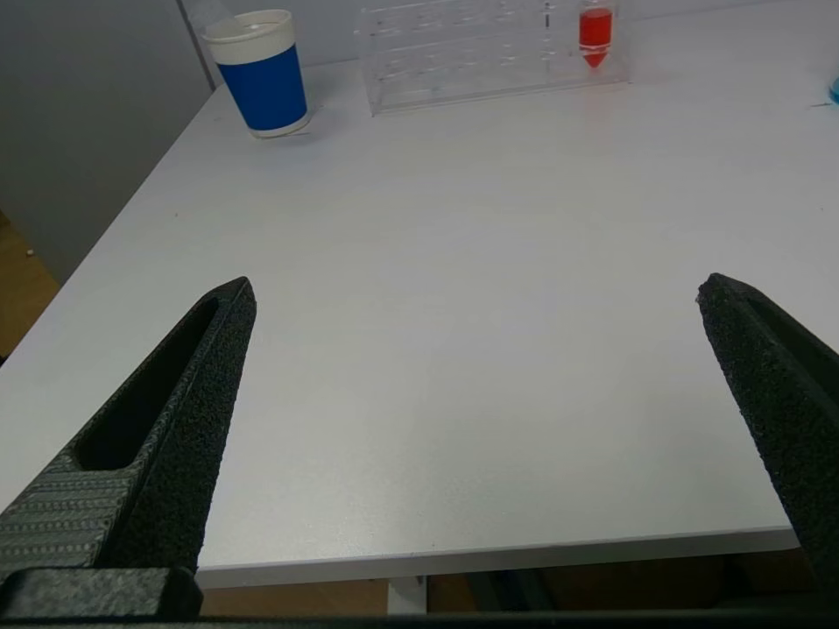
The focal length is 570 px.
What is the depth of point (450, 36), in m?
0.573
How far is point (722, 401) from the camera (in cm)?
25.2
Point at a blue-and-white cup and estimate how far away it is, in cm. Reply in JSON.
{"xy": [256, 53], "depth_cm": 48.2}
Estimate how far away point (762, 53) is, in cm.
52.6
